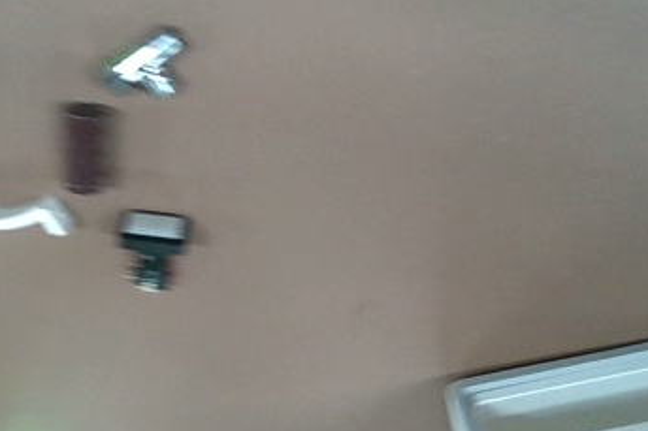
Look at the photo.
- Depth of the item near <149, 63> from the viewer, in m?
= 0.490
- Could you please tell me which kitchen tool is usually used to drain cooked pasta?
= A colander
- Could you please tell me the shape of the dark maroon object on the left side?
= Roughly rectangular, like a short cylinder
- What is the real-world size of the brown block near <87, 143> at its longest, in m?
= 0.066
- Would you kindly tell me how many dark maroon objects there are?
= There is one dark maroon object.
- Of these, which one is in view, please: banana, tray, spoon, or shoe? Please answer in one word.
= Tray
